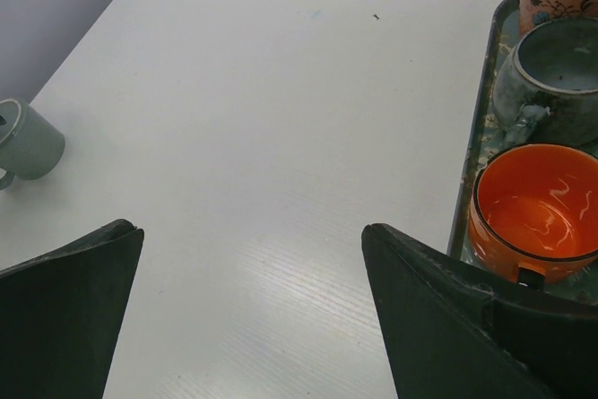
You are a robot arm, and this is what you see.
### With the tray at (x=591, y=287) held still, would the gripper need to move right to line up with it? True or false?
True

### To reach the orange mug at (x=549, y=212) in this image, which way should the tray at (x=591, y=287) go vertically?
Up

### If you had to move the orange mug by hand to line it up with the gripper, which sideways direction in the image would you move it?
Left

